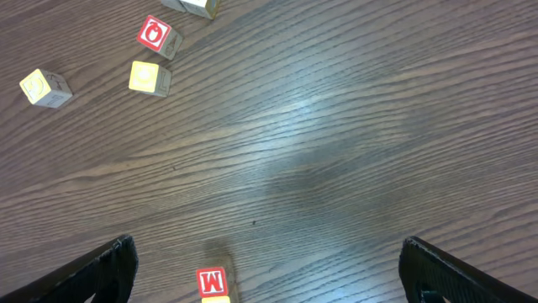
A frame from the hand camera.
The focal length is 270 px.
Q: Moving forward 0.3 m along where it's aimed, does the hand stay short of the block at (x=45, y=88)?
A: Nope
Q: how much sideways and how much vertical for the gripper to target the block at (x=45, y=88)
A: Go 0.247 m to the left and 0.009 m up.
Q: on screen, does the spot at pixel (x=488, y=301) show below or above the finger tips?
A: In the 2D image, the spot at pixel (x=488, y=301) is below the finger tips.
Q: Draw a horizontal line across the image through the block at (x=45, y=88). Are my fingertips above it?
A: Nope.
